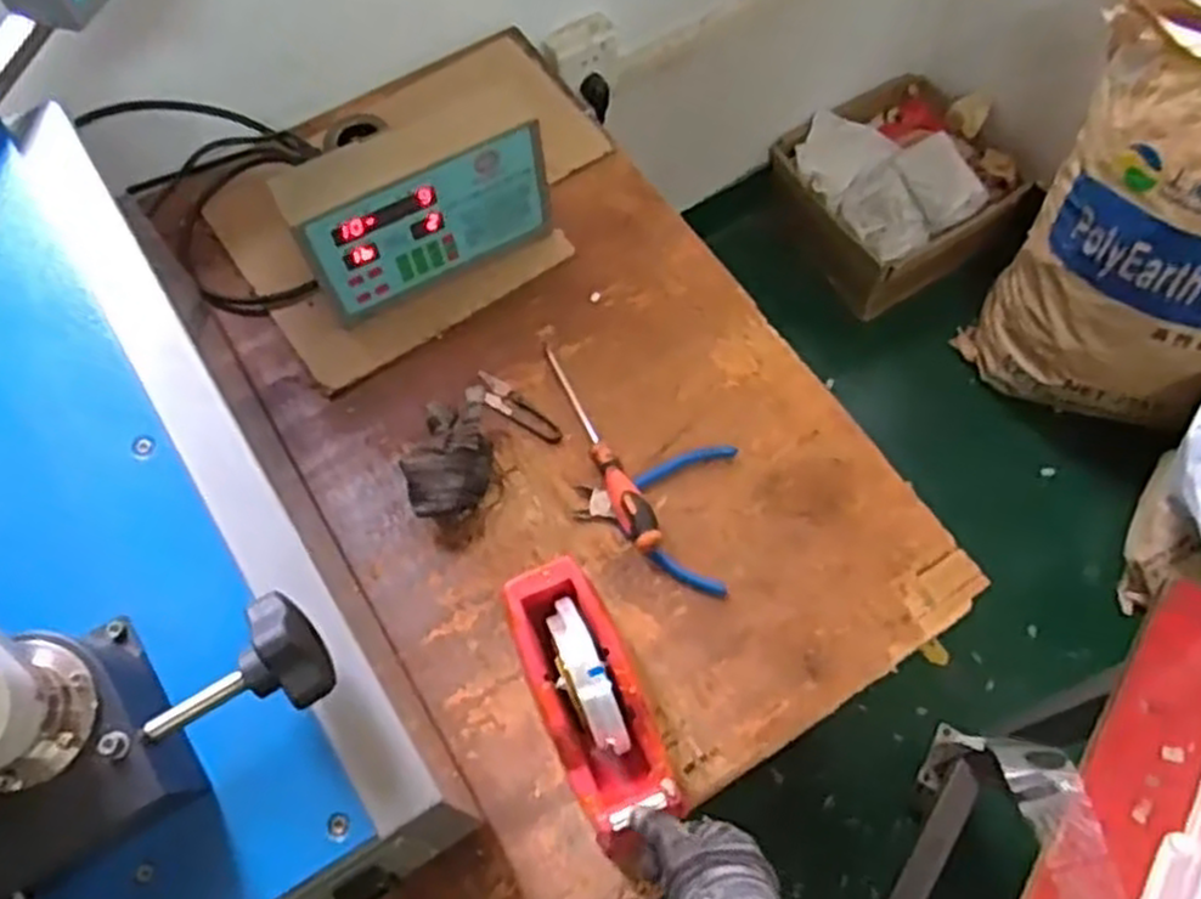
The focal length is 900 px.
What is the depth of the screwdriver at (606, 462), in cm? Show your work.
Opposite edges: (547, 343), (652, 551)
Real span across the line of sight ≈ 20.5 cm
Span in pixels = √((652 - 547)² + (551 - 343)²) = 233 px
Depth = focal length · real span / span in pixels = 900 · 20.5 / 233 = 79.2 cm
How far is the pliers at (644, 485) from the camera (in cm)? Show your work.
Opposite edges: (578, 486), (726, 596)
Real span across the line of sight ≈ 15.9 cm
Span in pixels = √((726 - 578)² + (596 - 486)²) = 184 px
Depth = focal length · real span / span in pixels = 900 · 15.9 / 184 = 77.8 cm
